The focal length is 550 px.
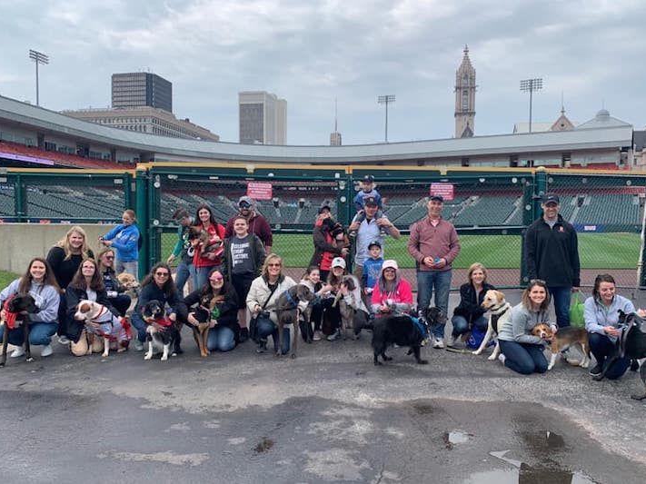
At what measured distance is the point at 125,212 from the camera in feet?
27.7

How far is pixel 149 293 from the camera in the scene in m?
6.56

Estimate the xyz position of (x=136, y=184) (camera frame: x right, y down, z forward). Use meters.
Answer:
(-3.27, -1.00, 9.66)

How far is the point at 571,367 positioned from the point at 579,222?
5.14m

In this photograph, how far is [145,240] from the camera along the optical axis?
9.73 metres

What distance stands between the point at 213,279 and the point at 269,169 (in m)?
3.58

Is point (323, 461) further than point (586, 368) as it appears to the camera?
No

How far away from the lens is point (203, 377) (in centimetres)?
575

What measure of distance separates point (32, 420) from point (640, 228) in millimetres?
10222

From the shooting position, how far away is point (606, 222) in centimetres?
1026

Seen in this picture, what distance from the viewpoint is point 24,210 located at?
441 inches

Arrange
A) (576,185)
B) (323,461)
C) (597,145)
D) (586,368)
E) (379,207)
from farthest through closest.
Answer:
1. (597,145)
2. (576,185)
3. (379,207)
4. (586,368)
5. (323,461)

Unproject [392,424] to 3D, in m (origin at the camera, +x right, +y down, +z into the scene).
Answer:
(0.57, 1.49, 4.46)

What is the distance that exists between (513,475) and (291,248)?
839 centimetres

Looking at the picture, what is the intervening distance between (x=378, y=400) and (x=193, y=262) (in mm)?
3705

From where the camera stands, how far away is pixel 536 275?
266 inches

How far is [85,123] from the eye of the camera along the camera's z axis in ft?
164

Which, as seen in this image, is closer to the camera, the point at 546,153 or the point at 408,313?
the point at 408,313

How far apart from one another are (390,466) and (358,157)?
5823 centimetres

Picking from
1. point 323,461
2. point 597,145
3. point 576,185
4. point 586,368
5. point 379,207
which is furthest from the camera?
point 597,145

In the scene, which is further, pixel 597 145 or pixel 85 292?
pixel 597 145

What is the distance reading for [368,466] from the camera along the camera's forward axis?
3.73 meters

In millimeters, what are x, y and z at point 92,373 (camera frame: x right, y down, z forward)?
(-2474, 1413, 5911)
